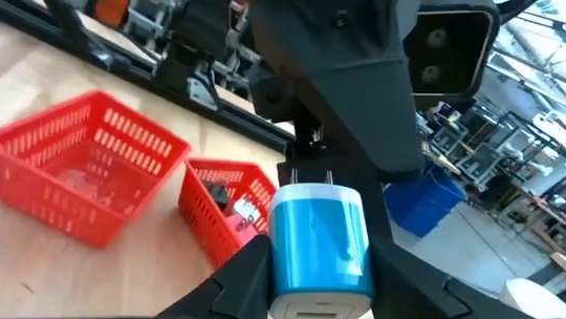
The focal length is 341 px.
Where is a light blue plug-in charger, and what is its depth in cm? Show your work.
Location: (319, 252)
Opposite edges: (272, 248), (368, 248)
Span in pixels = 368 - 272 = 96 px
Real span ≈ 2.7 cm
Depth = focal length * real span / span in pixels = 341 * 2.7 / 96 = 9.6 cm
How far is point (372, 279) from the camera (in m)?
0.09
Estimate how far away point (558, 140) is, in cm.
457.7
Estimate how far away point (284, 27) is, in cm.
10.2
